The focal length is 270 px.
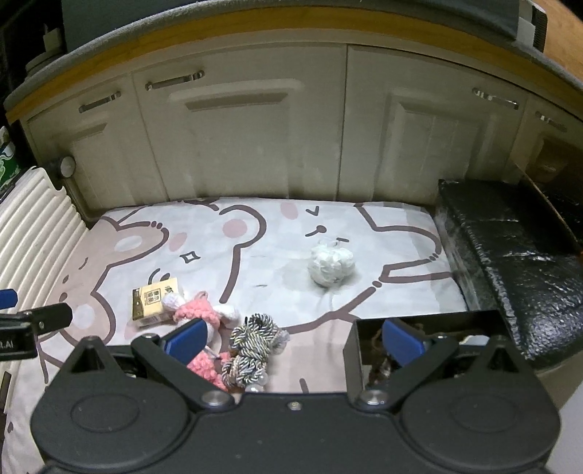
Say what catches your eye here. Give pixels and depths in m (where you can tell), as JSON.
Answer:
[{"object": "doll", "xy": [199, 314]}, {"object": "black cushion", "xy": [510, 255]}, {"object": "ball", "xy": [331, 265], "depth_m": 0.327}, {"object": "pack", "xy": [155, 297], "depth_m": 0.305}, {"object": "cord", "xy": [251, 350]}, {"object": "box", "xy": [355, 350]}]

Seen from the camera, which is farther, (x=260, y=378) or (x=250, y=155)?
(x=250, y=155)

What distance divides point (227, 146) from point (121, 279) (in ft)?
0.849

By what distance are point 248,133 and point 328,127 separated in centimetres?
12.5

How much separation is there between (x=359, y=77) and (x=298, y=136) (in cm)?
13.5

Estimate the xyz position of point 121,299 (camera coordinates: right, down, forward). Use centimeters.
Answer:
(-23.9, 6.0, 30.5)

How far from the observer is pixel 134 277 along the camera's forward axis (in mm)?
329

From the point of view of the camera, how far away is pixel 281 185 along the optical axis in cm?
45.9

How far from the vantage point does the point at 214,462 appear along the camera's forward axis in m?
0.036

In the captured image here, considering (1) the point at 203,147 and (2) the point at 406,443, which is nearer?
(2) the point at 406,443

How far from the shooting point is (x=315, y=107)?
36.3 cm

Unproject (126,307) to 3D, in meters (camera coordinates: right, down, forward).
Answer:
(-0.226, 0.069, 0.299)

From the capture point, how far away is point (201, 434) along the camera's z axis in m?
0.043

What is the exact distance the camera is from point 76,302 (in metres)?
0.297

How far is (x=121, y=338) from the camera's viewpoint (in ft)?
0.888

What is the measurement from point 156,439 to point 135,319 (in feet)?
1.003

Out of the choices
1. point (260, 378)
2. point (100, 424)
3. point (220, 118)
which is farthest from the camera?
point (220, 118)

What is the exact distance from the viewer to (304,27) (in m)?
0.256
